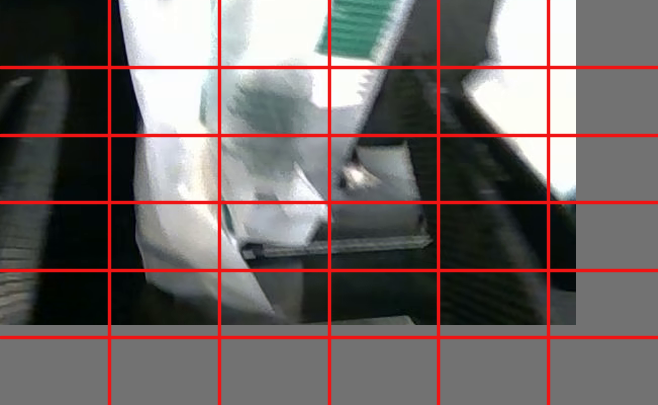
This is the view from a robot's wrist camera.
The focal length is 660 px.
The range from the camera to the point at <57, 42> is 148 millimeters.
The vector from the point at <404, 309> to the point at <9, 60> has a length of 124 millimeters.
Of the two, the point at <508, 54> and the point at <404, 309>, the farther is the point at <404, 309>.
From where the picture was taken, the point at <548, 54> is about 148 millimeters away.
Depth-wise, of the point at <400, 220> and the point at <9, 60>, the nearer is the point at <9, 60>.
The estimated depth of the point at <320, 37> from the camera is 149 millimeters.
